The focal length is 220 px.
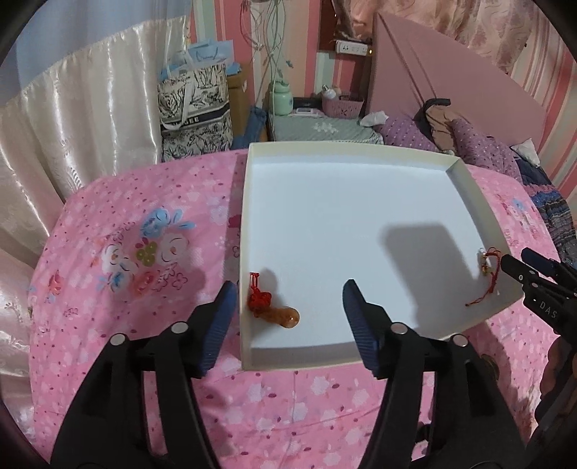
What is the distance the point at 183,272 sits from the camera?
0.644ft

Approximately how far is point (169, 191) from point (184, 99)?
0.442 metres

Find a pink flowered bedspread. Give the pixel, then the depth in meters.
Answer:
(137, 259), 0.191 meters

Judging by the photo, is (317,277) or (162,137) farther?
(162,137)

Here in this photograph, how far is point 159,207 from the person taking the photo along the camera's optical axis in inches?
8.80

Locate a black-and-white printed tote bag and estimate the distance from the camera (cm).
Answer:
(194, 112), 55.9 cm

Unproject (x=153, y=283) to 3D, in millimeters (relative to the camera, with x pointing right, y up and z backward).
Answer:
(-132, -51, -185)

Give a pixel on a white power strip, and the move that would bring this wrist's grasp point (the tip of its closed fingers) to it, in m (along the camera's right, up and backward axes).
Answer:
[352,46], offset (0.286, 0.853, -0.578)

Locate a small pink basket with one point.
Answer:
[342, 107]

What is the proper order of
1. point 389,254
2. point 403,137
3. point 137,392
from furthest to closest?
point 403,137, point 389,254, point 137,392

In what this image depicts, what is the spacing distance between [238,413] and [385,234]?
228mm

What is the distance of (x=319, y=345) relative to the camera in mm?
168

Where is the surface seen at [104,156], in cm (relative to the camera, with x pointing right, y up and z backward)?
(-42.5, 17.1, -36.3)

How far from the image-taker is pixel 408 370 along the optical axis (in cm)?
5.3

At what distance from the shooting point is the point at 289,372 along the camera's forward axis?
156 millimetres

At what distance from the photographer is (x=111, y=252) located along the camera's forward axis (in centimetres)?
19.5

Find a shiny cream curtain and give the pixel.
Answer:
[71,143]

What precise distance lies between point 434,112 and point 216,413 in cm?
126.7

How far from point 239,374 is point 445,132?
115.6cm

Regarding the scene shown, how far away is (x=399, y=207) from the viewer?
251 mm

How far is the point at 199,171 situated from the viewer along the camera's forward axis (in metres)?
0.266

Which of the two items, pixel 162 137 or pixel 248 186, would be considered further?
pixel 162 137
